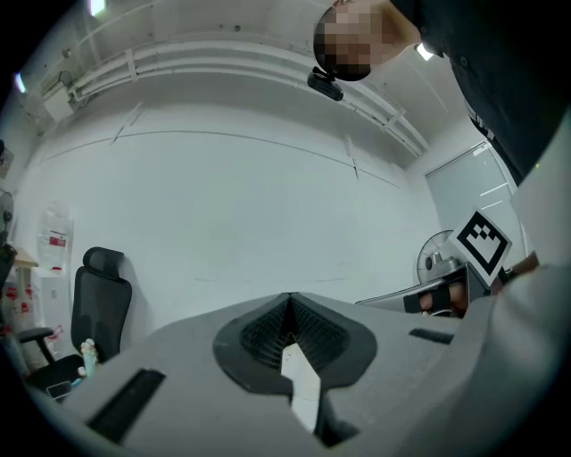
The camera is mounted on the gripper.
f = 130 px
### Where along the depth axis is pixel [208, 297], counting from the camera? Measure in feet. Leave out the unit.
2.1

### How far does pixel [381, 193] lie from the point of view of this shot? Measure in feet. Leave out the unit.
4.4

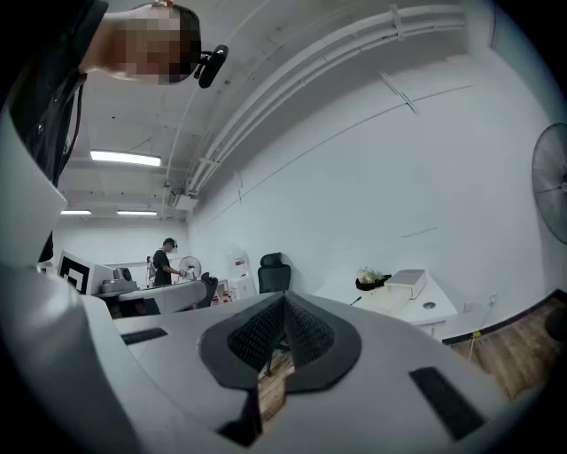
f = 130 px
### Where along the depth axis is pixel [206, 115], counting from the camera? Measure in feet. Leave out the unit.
6.0

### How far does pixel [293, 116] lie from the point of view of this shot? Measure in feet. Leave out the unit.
4.9

